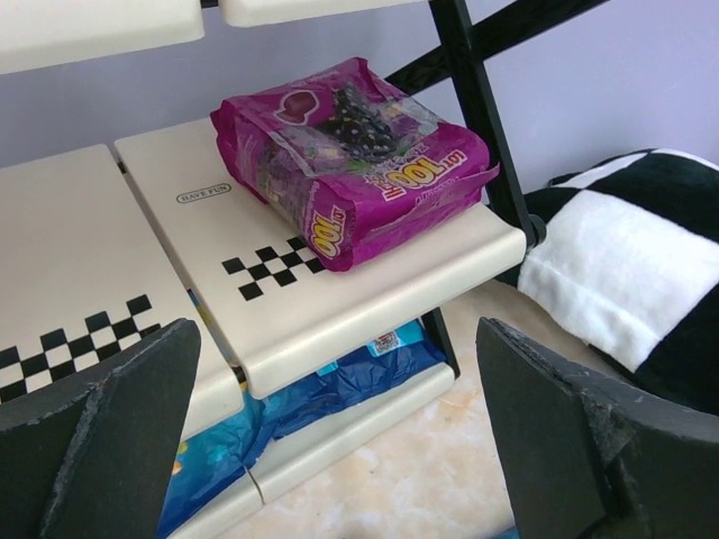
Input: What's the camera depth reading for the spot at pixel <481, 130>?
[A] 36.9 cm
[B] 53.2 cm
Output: [A]
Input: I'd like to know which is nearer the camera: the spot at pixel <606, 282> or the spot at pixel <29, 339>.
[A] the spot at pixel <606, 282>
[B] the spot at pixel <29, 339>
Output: [B]
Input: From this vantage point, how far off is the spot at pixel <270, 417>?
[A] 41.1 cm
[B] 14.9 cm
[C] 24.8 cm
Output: [A]
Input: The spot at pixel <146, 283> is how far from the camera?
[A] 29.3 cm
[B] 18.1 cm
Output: [A]
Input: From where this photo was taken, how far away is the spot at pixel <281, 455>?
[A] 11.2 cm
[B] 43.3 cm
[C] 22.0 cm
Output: [B]
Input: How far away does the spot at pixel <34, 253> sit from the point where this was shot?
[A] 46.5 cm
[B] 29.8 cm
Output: [B]
